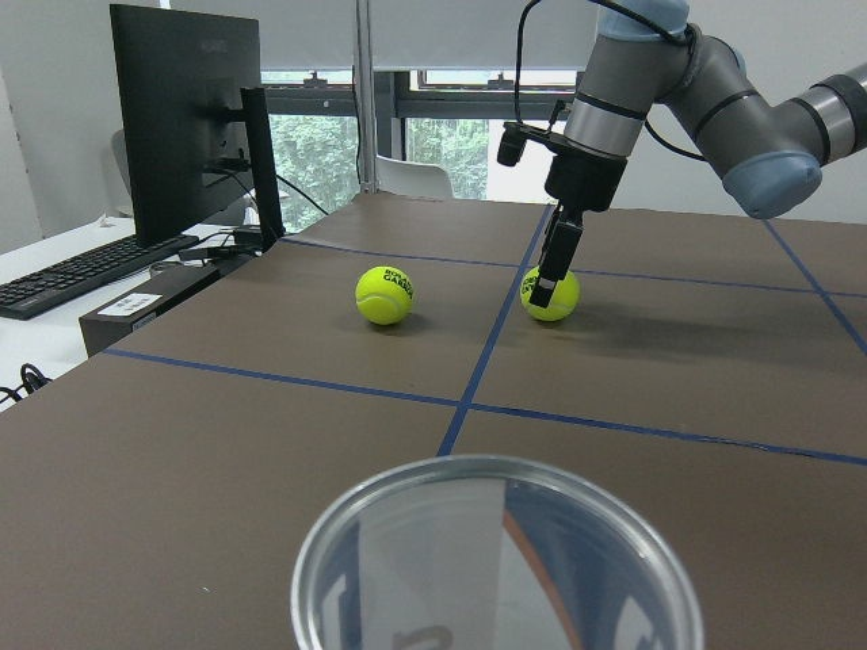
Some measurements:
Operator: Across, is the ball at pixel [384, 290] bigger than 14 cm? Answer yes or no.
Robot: No
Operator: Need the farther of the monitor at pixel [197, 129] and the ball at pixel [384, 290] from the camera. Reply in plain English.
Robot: Farther: the monitor
